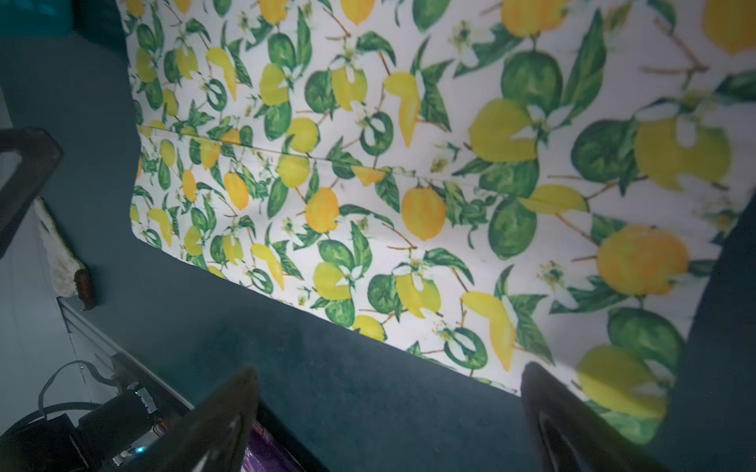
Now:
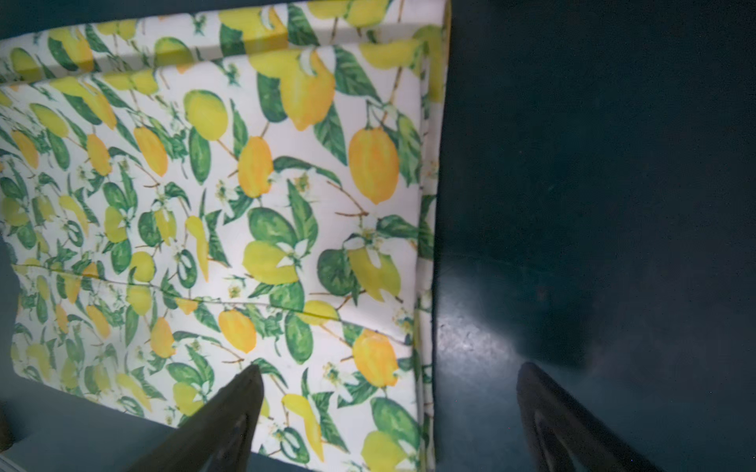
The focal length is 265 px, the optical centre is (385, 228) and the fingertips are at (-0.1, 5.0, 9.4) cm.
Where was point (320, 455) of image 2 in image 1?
[506, 363]
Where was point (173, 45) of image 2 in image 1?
out of view
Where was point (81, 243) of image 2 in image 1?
[223, 107]
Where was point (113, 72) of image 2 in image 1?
out of view
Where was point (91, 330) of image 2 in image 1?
[224, 200]
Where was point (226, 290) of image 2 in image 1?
[428, 161]
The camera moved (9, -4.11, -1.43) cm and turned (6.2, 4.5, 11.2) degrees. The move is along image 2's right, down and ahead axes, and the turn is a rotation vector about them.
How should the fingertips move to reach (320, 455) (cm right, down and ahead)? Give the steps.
Match in image 1: (506, 363)
Lens distortion: small
Without the rotation = (506, 363) rotated by (-6.2, -4.5, -11.2) degrees = (515, 370)
Parallax in x = 515 - 320 = 195 px
Pixels from centre = 515 - 385 = 130 px
Depth = (focal length · move right - pixels from centre · move ahead) / parallax = (265 · 9 - 130 · (-1.43)) / 195 = (2385 - (-185.9)) / 195 = 2570.9 / 195 = 13.2 cm
Right of the camera ≈ -3.3 cm
Down from the camera ≈ 10.6 cm
From the fingertips = (right, down, depth) - fingertips = (-3.3, 10.6, 13.2) - (-0.1, 5.0, 9.4) = (-3.2, 5.6, 3.8) cm
Between the fingers? no
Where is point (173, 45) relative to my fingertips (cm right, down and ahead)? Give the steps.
Match in image 1: out of view, so can't triangulate
Estimated depth ≈ 12.8 cm
Right of the camera ≈ -10.3 cm
Down from the camera ≈ -8.3 cm
From the fingertips = (right, down, depth) - fingertips = (-10.3, -8.3, 12.8) - (-0.1, 5.0, 9.4) = (-10.2, -13.3, 3.4) cm
Between the fingers? no
